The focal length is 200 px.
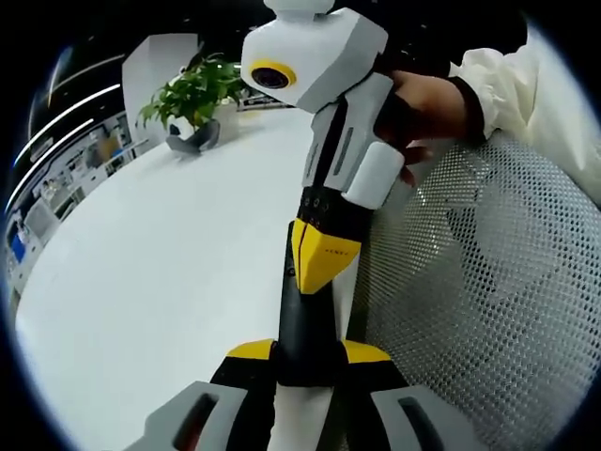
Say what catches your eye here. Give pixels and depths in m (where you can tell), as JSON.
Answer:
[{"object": "white worktop", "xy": [160, 273], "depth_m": 0.165}, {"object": "perforated mesh mat", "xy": [479, 310]}]

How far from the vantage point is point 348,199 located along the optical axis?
3.44 inches

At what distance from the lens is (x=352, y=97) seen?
8.4cm

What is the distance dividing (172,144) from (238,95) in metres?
0.304

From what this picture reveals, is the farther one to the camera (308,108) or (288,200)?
(288,200)

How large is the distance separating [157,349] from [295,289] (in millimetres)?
131

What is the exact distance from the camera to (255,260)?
0.593 feet

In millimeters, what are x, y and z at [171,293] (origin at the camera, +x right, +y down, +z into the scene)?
(-132, 50, 149)

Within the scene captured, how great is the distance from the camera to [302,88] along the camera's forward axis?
9.4cm

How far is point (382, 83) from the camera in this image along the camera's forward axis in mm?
66

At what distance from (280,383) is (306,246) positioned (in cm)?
8.7

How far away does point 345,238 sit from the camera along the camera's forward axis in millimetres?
100

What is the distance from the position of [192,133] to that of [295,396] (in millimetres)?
692

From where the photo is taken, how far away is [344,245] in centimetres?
10.2

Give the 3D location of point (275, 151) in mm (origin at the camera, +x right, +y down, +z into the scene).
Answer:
(-79, -199, 410)

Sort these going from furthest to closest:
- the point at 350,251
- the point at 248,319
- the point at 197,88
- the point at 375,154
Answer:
the point at 197,88, the point at 248,319, the point at 350,251, the point at 375,154

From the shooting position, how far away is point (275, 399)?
9.5cm

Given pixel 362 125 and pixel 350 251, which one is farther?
pixel 350 251
